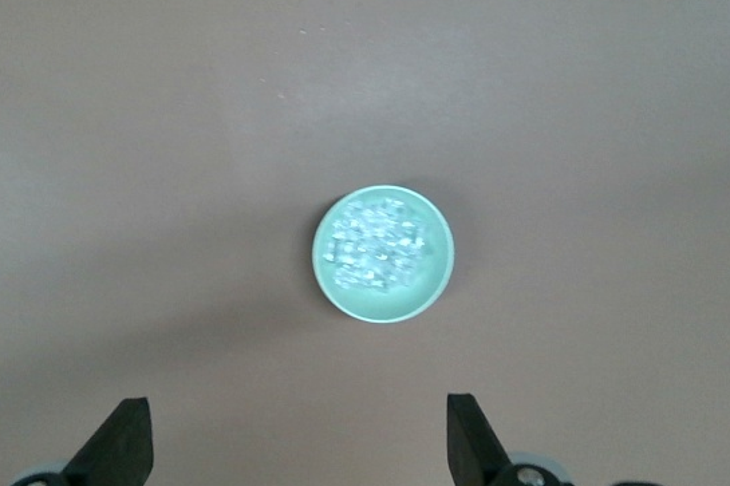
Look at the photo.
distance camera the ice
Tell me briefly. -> 52.5 cm or so.
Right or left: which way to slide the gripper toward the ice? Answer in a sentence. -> It's right for the ice.
